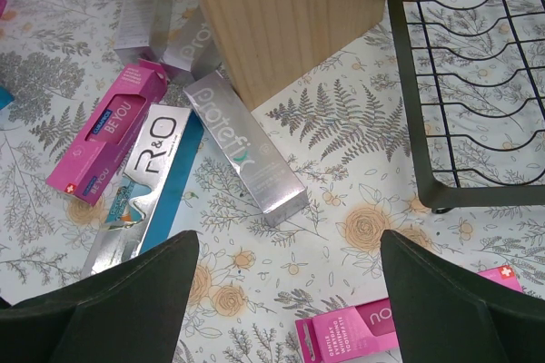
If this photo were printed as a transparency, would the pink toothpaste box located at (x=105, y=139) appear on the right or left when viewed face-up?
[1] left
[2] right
1
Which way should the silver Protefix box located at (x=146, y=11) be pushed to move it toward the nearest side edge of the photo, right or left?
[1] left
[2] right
1
